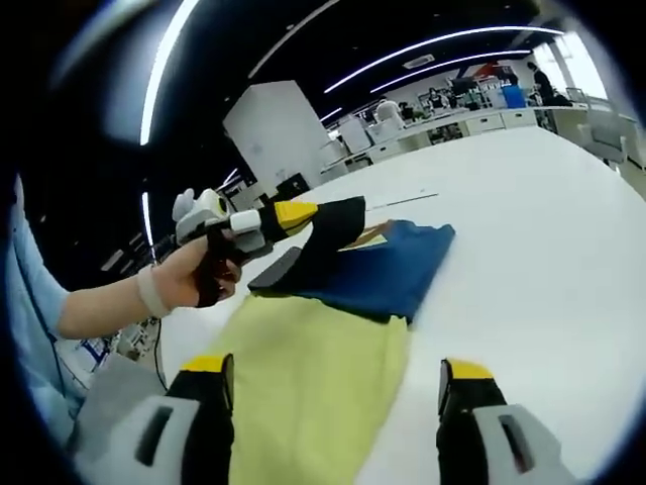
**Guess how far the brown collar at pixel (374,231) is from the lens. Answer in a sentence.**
It's about 0.359 m away.

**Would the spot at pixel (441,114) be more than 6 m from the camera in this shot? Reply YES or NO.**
NO

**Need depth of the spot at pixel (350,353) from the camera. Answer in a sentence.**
It's about 0.184 m away.

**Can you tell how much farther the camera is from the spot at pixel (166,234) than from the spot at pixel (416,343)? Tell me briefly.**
4.156 m farther.

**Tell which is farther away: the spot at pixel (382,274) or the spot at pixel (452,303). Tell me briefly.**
The spot at pixel (382,274), by depth.

